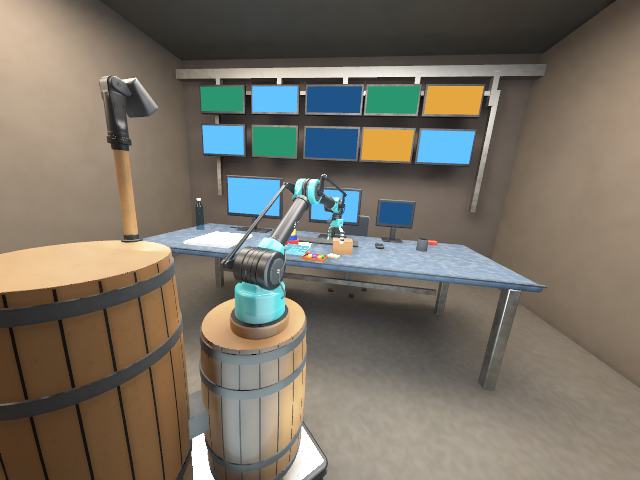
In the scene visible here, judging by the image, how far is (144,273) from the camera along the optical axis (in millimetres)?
495

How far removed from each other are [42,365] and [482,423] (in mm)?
1801

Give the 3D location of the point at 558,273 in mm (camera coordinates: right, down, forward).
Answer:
(2344, 329, 2246)

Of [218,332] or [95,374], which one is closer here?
[95,374]

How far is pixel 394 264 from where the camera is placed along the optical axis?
59.04 inches

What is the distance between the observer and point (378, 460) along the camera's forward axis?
105.3 cm

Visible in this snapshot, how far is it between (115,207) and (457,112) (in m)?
4.172

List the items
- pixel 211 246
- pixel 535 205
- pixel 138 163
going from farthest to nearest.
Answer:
pixel 138 163
pixel 535 205
pixel 211 246

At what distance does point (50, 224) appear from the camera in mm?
2102

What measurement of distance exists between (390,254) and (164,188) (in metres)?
3.320

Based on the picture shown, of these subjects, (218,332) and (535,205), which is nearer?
(218,332)

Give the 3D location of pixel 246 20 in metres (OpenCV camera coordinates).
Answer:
(-0.800, -2.388, 2.487)

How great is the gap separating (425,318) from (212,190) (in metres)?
3.572

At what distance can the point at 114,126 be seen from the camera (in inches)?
23.80

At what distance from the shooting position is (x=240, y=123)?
11.383 feet

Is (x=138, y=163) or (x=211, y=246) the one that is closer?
(x=211, y=246)

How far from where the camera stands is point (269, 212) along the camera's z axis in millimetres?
2244

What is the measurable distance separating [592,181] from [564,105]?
37.26 inches

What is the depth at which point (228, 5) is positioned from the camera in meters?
2.290

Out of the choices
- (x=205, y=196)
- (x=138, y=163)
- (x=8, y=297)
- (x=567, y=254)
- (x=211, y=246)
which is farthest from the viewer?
(x=205, y=196)

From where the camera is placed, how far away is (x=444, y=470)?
1.030 m

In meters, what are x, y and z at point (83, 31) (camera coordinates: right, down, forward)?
(-2.292, -2.021, 2.215)

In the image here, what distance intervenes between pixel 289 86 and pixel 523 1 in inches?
94.11
